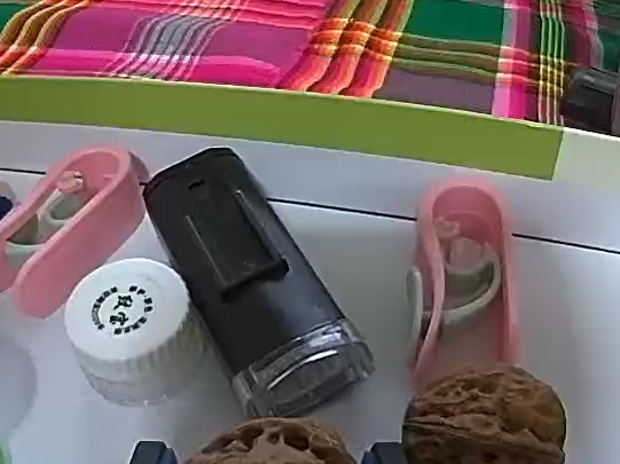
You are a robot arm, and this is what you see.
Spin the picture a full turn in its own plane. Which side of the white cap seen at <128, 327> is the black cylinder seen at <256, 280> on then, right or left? right
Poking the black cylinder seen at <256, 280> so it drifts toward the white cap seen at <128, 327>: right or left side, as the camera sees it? right
